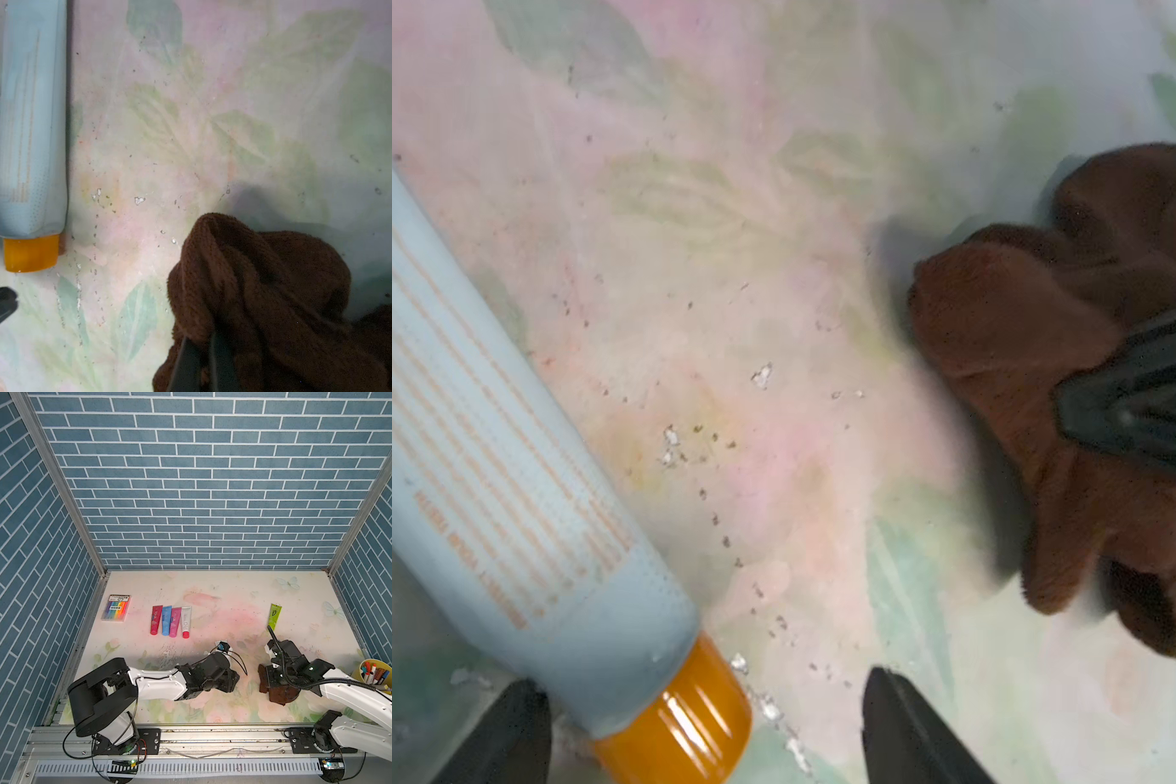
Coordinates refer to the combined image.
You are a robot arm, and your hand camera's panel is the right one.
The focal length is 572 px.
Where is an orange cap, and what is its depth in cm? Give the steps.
Location: (676, 732)
Edge pixels: (652, 703), (728, 778)
Size in the image = sqrt((728 - 652)**2 + (778 - 703)**2) = 107 px
Real size ~ 2.0 cm
Depth = focal length * real size / size in the image = 572 * 2.0 / 107 = 10.7 cm
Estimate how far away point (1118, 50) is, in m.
0.26
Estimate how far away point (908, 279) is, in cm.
17.4
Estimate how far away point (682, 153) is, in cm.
15.0
